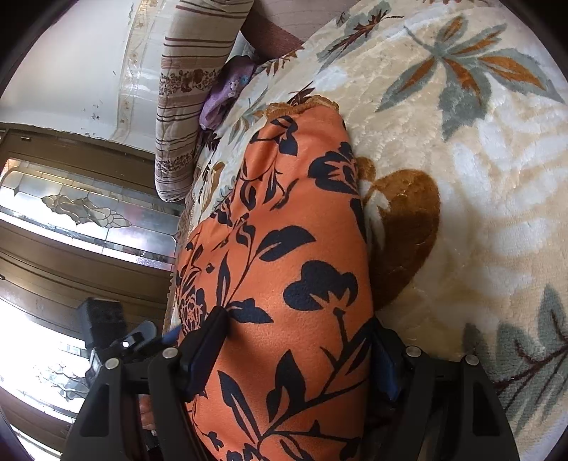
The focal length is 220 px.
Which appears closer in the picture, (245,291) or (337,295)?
(337,295)

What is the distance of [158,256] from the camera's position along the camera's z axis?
3.015 ft

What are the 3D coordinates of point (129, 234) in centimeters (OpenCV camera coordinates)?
(-76.0, -7.5, 84.1)

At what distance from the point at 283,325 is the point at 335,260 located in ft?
0.112

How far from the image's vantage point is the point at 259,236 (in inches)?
4.70

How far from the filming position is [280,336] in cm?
8.5

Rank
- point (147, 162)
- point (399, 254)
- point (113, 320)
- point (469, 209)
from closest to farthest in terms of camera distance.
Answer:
point (469, 209) → point (399, 254) → point (113, 320) → point (147, 162)

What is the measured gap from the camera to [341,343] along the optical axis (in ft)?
0.251

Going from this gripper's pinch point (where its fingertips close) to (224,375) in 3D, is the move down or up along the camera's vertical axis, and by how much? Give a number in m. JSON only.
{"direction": "down", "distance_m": 0.035}

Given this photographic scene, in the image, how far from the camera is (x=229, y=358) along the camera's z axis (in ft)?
0.348

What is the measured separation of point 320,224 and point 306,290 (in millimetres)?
30

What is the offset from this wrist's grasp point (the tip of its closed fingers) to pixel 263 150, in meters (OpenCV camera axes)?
(-0.018, -0.107, 0.014)

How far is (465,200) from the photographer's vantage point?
0.077 meters

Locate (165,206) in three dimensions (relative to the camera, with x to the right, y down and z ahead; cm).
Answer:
(-62.8, -22.3, 97.6)

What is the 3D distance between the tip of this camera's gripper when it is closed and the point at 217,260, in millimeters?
67

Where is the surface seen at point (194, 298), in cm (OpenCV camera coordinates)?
(-8.4, 4.4, 18.0)

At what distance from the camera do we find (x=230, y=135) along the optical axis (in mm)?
438

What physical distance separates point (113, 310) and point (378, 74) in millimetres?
434

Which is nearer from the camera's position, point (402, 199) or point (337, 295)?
point (337, 295)

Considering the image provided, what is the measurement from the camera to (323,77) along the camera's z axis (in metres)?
0.197

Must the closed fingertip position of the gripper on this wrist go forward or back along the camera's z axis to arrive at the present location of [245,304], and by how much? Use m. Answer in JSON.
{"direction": "back", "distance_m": 0.023}

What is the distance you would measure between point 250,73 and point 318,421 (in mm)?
579

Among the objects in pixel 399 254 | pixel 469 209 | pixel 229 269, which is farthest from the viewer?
pixel 229 269

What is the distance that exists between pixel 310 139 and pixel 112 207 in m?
1.114

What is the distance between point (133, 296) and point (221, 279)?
0.948 metres

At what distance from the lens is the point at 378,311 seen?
105mm

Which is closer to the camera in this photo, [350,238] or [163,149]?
[350,238]
